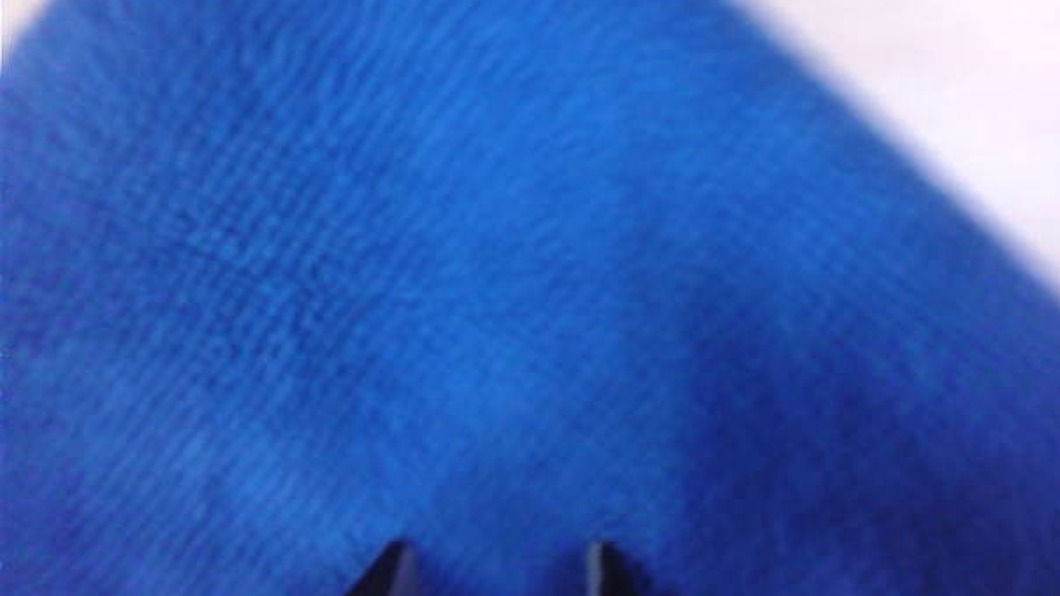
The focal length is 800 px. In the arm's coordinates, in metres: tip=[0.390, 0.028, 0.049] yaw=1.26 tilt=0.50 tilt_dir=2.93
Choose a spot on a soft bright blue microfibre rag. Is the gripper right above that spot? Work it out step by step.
Soft bright blue microfibre rag: at (428, 224)
Going straight down, the gripper lands at: (519, 500)
Offset right in the picture ≈ -0.013 m
Offset up in the picture ≈ 0.039 m
Picture right, in the arm's axes = (cos(yaw), sin(yaw)) = (cos(1.26), sin(1.26)) = (0.306, 0.952)
Picture up, in the arm's axes = (-sin(yaw), cos(yaw)) = (-0.952, 0.306)
Move = offset right * picture right + offset up * picture up = -0.013 * (0.306, 0.952) + 0.039 * (-0.952, 0.306) = (-0.041, 0.000) m
Target = tip + move = (0.390, 0.028) + (-0.041, 0.000) = (0.349, 0.028) m
Length of the move = sqrt((-0.041)^2 + 0.000^2) = 0.041 m
Lined up (within 0.02 m)? 0.041 >= 0.02, so no
